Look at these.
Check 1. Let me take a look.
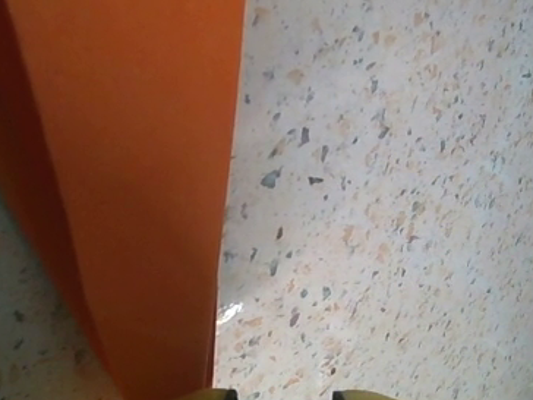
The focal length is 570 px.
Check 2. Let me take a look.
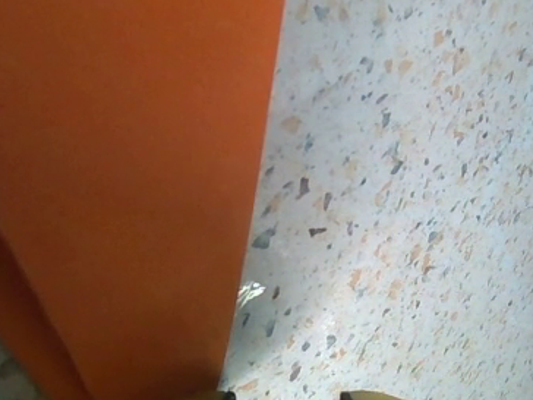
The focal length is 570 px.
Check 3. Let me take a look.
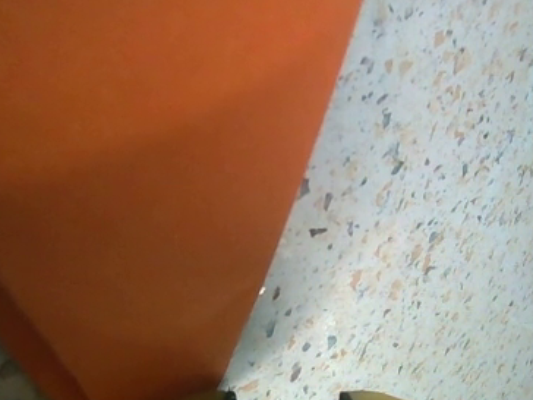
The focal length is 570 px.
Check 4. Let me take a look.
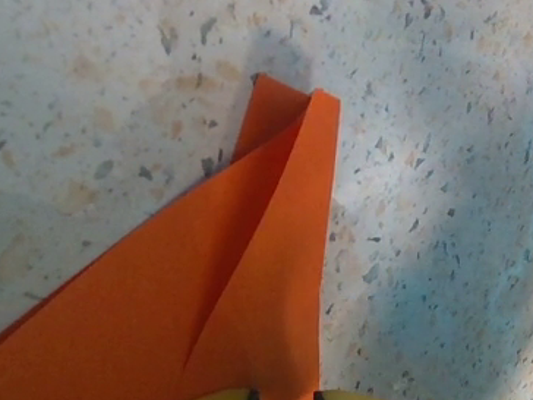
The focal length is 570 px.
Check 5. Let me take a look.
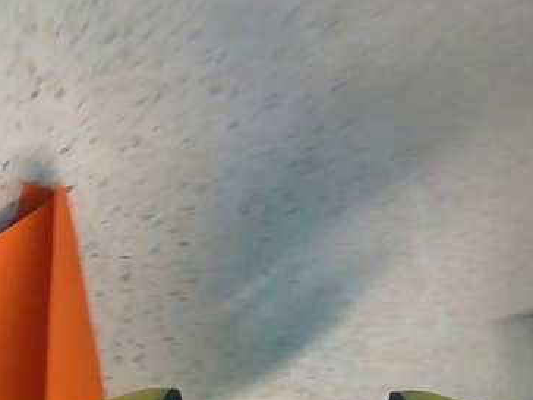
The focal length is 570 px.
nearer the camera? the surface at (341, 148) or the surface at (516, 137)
The surface at (341, 148) is closer.
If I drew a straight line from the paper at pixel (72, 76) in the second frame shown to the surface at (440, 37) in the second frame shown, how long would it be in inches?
approx 2.6 inches
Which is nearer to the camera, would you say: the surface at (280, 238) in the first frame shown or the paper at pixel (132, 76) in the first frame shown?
The paper at pixel (132, 76) in the first frame shown is nearer.
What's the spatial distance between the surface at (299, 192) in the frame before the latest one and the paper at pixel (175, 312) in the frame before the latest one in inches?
Roughly 1.0 inches in a straight line.
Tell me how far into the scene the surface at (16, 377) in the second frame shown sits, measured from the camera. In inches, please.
About 2.6 inches.
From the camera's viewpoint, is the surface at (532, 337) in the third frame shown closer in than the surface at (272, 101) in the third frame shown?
nope
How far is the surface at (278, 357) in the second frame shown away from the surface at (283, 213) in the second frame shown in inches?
That's roughly 1.2 inches.
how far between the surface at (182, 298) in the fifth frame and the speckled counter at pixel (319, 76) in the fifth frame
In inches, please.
My estimate is 5.0 inches.
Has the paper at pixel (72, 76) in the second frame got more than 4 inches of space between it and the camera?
nope
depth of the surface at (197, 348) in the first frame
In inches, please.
It's about 3.8 inches away.
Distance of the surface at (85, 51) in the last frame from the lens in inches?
About 7.6 inches.
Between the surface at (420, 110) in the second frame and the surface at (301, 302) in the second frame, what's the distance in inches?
About 1.6 inches.
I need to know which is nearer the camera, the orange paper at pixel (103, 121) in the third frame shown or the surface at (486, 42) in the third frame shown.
the orange paper at pixel (103, 121) in the third frame shown
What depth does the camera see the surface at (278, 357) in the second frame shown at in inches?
4.0 inches.
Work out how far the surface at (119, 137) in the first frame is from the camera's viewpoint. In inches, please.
Maybe 2.9 inches.
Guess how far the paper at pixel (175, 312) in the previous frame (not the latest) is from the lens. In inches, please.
Its depth is about 3.0 inches.
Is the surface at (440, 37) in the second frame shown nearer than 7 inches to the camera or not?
yep
